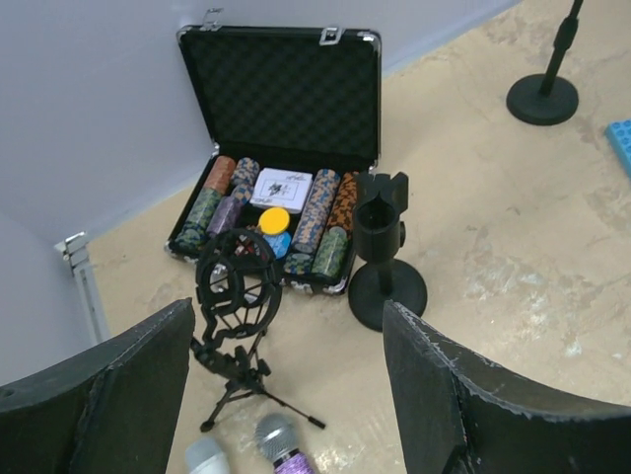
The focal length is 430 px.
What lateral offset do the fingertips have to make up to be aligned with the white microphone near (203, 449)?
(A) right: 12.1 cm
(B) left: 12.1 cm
B
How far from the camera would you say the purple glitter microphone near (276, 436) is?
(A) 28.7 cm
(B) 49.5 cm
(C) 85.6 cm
B
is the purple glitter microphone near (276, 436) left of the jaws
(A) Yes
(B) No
A
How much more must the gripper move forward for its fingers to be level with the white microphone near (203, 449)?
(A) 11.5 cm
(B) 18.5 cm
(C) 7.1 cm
C
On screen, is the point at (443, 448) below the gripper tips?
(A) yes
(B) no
A
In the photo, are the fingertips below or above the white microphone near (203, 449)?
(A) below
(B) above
B
